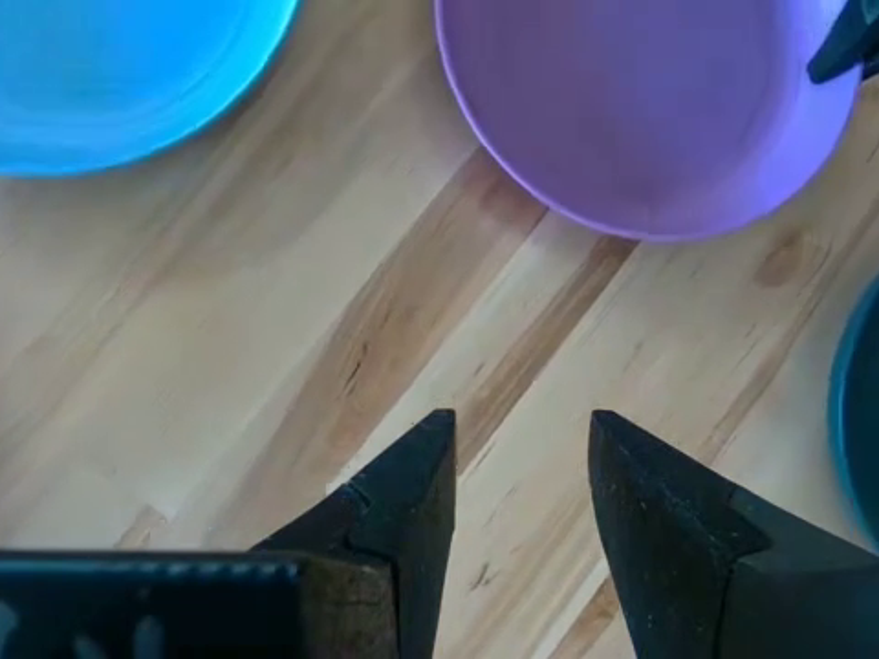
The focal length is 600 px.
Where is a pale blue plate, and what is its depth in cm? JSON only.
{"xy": [46, 88], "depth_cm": 23.2}
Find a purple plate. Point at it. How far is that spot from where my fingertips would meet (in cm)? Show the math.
Where the fingertips would meet: pixel (531, 438), depth: about 11.0 cm
Purple plate: pixel (645, 107), depth: about 28.5 cm
Forward = object depth - fingertip depth = 28.5 - 11.0 = 17.5 cm
Right of the fingertips: about 7.1 cm
Down from the fingertips: about -12.9 cm
Straight-line distance = sqrt(forward^2 + right^2 + down^2) = sqrt(17.5^2 + 7.1^2 + (-12.9)^2) = 22.9 cm
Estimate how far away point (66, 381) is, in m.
0.242
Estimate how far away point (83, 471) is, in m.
0.243
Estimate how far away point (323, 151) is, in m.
0.259
